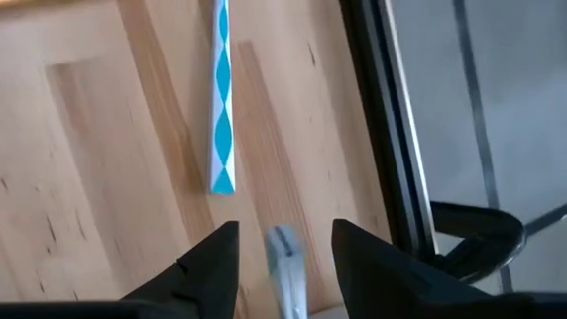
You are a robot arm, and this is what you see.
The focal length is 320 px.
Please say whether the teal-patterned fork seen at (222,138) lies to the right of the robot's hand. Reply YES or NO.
NO
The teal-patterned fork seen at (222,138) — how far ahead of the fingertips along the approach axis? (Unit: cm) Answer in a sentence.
The remaining forward travel before the fingers are even with the teal-patterned fork seen at (222,138) is 8.5 centimeters.
